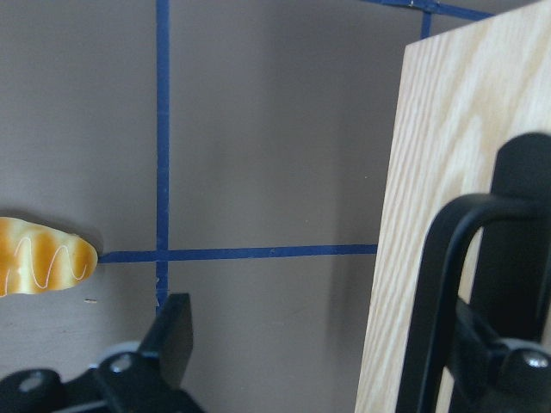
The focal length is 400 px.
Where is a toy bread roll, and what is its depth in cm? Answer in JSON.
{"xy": [43, 258], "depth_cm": 26.5}
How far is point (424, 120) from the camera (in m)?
0.17
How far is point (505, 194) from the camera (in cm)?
13.1
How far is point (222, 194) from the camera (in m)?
0.32
